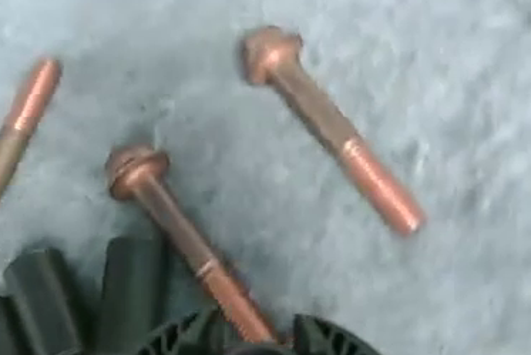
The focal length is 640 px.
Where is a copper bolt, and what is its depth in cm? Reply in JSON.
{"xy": [269, 50], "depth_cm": 18.8}
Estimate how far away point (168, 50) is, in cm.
21.2
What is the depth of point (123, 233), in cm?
19.6
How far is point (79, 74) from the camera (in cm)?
21.7
